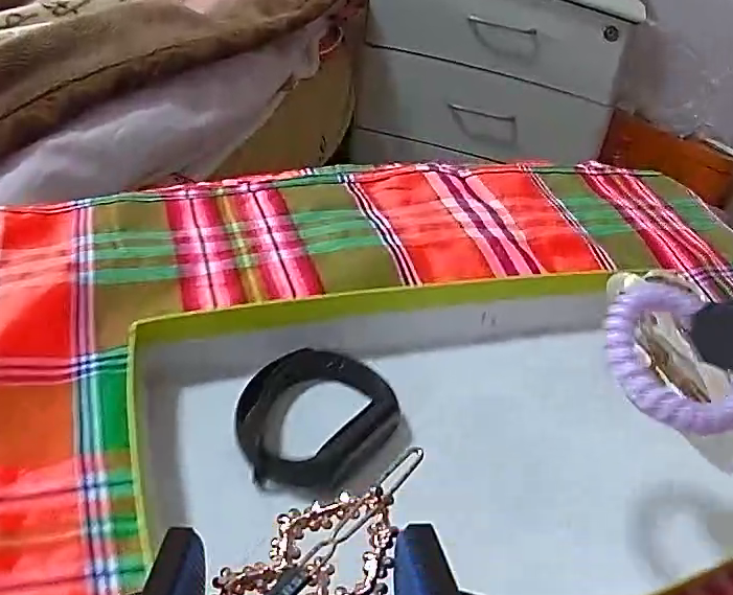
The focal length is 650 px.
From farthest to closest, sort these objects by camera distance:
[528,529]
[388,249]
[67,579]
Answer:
1. [388,249]
2. [528,529]
3. [67,579]

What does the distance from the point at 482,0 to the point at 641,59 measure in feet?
1.471

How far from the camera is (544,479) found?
0.242m

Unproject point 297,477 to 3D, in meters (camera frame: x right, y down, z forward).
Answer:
(-0.023, 0.061, 0.213)

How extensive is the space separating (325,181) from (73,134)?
232 millimetres

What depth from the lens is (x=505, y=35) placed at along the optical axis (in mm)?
860

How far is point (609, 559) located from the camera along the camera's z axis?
21.7 cm

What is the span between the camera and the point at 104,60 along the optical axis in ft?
1.710

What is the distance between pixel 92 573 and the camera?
0.602 feet

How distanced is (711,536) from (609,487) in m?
0.053

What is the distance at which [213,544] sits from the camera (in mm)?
200

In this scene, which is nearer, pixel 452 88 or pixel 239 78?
pixel 239 78

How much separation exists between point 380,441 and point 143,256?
156mm

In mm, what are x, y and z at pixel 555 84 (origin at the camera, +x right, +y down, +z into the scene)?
(281, -316, 884)

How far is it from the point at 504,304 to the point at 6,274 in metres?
0.241

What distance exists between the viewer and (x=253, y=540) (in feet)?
0.669

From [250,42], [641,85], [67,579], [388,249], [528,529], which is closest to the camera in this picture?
[67,579]

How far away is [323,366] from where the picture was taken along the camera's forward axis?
0.260 m

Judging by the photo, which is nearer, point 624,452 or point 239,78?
point 624,452

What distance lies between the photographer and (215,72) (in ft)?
1.975

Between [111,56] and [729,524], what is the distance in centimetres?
57.9

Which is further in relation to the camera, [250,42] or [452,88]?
[452,88]

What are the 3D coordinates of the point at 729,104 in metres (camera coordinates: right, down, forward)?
(0.796, -0.440, 1.205)
